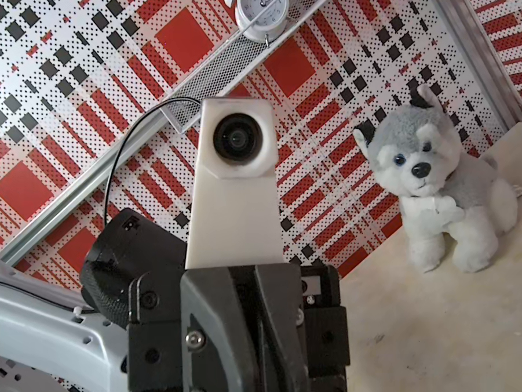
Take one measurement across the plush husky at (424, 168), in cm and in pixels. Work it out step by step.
Real span ≈ 22.1 cm
Edge pixels: (388, 114), (489, 264)
Span in the image = √((489 - 388)² + (264 - 114)²) = 181 px
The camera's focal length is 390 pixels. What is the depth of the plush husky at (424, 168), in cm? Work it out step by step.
Distance = focal length × real span / span in the image = 390 × 22.1 / 181 = 47.6 cm
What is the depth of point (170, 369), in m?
0.17
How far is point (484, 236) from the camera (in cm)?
49.7
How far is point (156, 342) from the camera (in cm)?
17.0
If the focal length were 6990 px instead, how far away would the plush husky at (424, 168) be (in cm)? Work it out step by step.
Distance = focal length × real span / span in the image = 6990 × 22.1 / 181 = 853.5 cm
